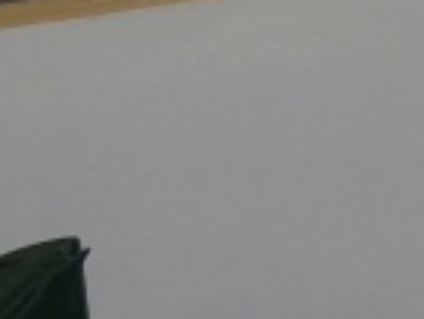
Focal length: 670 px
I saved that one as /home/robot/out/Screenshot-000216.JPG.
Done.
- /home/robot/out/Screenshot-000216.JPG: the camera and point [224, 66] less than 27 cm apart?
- No
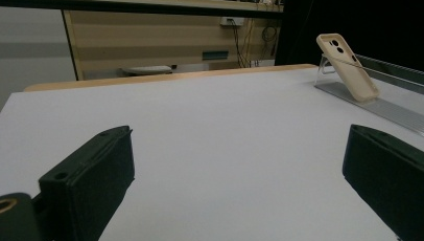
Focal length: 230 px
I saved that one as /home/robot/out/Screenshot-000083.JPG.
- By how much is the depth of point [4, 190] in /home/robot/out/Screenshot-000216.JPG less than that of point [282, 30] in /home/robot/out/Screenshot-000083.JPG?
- 134.8 cm
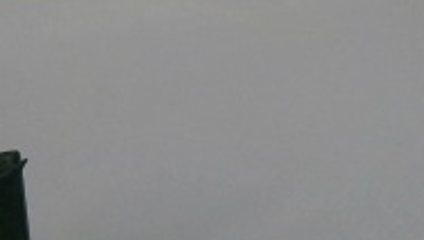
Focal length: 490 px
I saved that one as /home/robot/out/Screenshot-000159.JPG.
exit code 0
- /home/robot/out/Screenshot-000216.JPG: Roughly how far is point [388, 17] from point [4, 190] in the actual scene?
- Approx. 24.6 cm
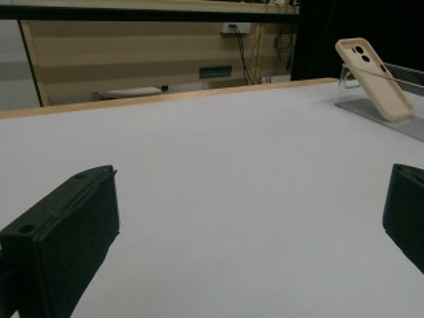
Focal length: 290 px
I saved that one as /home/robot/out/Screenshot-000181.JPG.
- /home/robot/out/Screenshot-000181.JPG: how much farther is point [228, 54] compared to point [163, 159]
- Approx. 134.8 cm
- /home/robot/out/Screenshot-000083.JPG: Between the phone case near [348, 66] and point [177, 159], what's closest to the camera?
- Point [177, 159]
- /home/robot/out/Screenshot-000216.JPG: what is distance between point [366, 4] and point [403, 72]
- Approx. 9.4 cm
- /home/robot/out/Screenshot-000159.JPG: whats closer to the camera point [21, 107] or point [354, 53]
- Point [21, 107]
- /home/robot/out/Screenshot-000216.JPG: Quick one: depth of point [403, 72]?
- Approx. 34.2 cm
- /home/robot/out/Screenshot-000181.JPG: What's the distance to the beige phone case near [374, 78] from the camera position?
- Approx. 47.3 cm
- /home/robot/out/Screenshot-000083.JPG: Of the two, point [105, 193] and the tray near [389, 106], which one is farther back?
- The tray near [389, 106]
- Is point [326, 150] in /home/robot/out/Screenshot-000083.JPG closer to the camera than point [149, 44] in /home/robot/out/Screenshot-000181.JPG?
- Yes
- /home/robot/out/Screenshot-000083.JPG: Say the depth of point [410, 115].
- Approx. 41.2 cm
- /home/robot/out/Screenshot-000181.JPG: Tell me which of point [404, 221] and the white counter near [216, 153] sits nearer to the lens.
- Point [404, 221]
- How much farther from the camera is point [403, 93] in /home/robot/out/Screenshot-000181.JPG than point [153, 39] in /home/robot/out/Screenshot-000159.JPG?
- 10.7 cm
